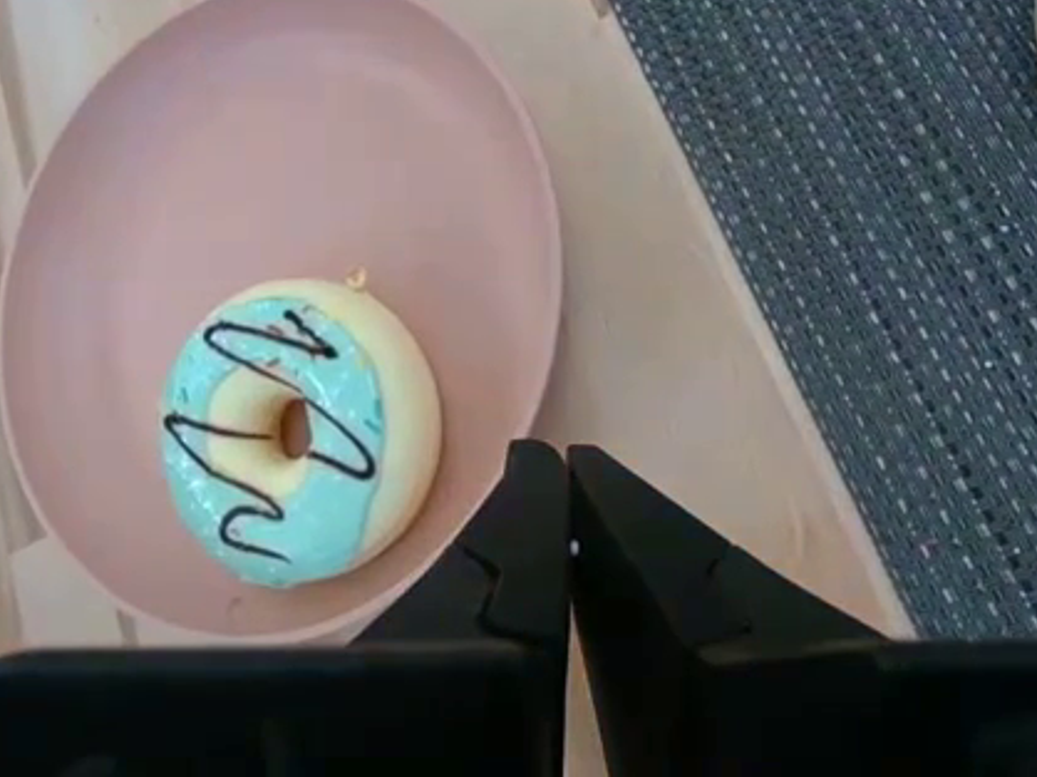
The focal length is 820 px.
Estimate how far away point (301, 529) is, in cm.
20.6
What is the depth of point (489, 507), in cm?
8.6
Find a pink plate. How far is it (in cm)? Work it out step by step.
Pixel: (298, 142)
Endpoints: (70, 550), (487, 64)
Span in the image = sqrt((487 - 70)^2 + (550 - 64)^2) = 640 px
Real span ≈ 18.9 cm
Distance = focal length * real span / span in the image = 820 * 18.9 / 640 = 24.2 cm
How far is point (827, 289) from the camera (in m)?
0.20
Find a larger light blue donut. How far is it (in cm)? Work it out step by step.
Pixel: (289, 542)
Endpoints: (272, 299), (272, 584)
Span in the image = 584 - 299 = 285 px
Real span ≈ 7.5 cm
Distance = focal length * real span / span in the image = 820 * 7.5 / 285 = 21.6 cm
